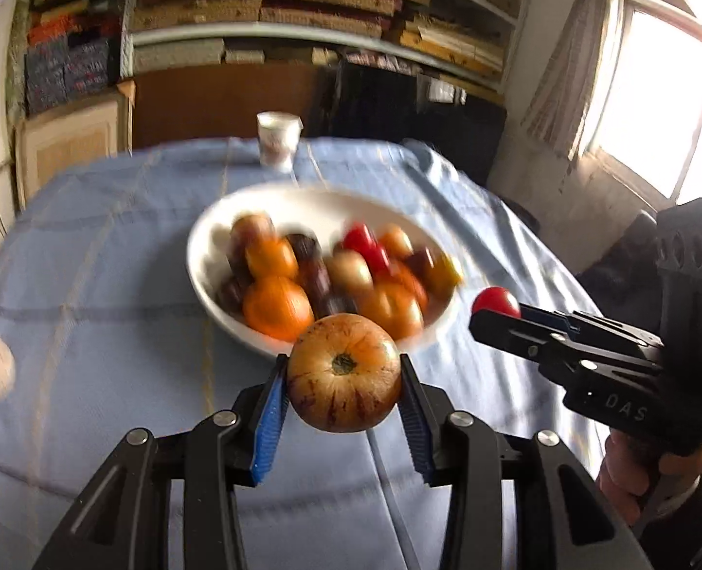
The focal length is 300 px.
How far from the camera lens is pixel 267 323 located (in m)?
0.191

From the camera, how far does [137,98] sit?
2.628 ft

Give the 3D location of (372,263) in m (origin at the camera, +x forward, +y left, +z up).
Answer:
(0.280, -0.020, 0.020)

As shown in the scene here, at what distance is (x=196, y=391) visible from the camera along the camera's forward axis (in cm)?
18.3

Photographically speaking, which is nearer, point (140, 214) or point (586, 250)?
point (140, 214)

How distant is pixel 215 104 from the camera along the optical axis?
969mm

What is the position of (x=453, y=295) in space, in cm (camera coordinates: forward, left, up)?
(25.7, -9.1, -0.9)

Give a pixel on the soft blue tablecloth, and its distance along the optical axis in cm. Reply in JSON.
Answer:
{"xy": [102, 270], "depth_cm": 23.5}

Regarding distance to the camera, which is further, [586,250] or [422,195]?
[586,250]

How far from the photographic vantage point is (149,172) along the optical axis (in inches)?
15.71

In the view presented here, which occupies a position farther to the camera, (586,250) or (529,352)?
(586,250)

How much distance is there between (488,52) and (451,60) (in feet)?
0.955

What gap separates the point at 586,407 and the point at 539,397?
191mm

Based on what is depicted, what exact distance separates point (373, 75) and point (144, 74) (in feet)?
3.137

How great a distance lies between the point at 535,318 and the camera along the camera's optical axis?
15.5 centimetres

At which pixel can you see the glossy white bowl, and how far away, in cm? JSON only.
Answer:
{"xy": [210, 240], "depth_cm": 26.4}

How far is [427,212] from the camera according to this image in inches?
17.91

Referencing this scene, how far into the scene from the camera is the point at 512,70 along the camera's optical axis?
1.223 meters

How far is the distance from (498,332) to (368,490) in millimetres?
127
